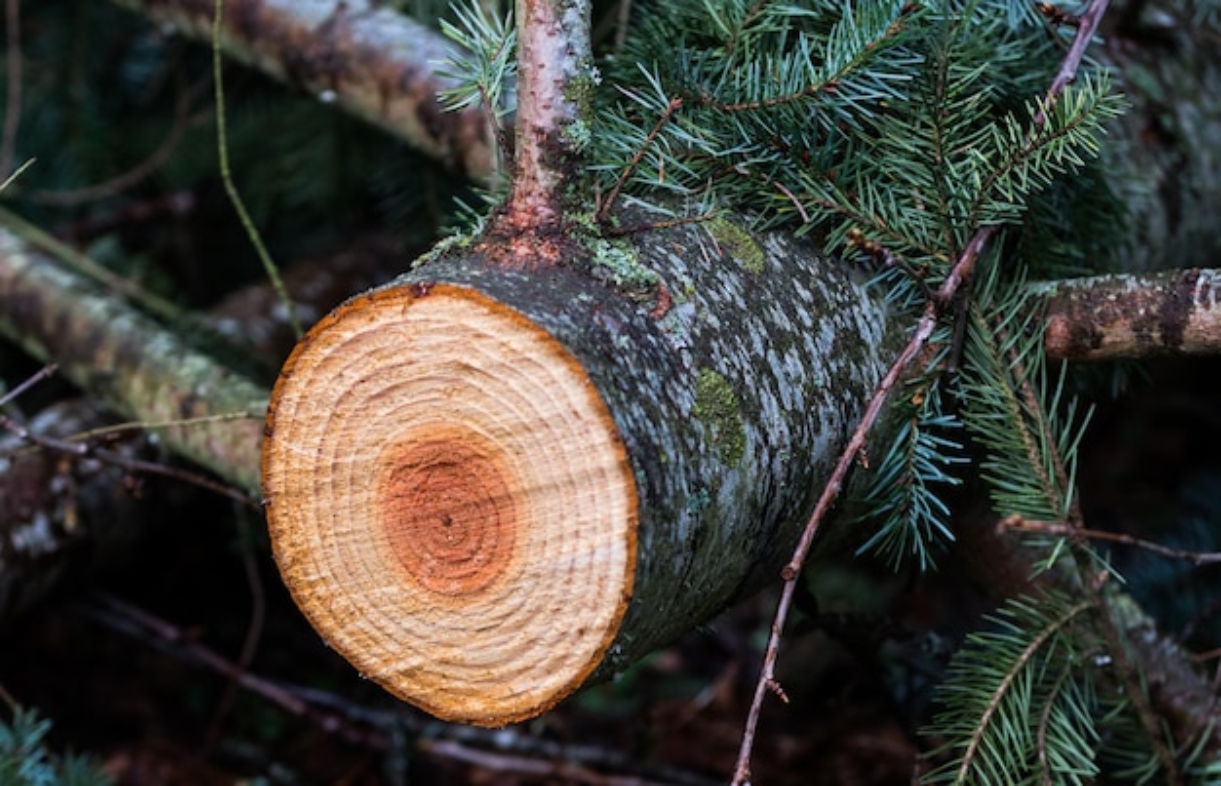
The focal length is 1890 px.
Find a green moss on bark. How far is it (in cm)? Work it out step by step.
Pixel: (720, 414)
Edges: (703, 369), (738, 461)
Size in the image = √((738 - 703)² + (461 - 369)²) = 98 px
Physical size ≈ 4.6 cm
Depth = focal length · physical size / size in the image = 1890 · 4.6 / 98 = 88.7 cm
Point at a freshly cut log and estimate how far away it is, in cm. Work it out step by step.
Pixel: (562, 459)
Edges: (287, 576), (884, 313)
Size in the image = √((884 - 287)² + (576 - 313)²) = 652 px
Physical size ≈ 30.4 cm
Depth = focal length · physical size / size in the image = 1890 · 30.4 / 652 = 88.1 cm
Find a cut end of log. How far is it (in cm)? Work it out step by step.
Pixel: (451, 504)
Edges: (361, 297), (541, 710)
Size in the image = √((541 - 361)² + (710 - 297)²) = 451 px
Physical size ≈ 20.8 cm
Depth = focal length · physical size / size in the image = 1890 · 20.8 / 451 = 87.2 cm
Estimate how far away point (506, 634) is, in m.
0.87
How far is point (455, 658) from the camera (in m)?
0.89
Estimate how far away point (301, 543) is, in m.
0.90
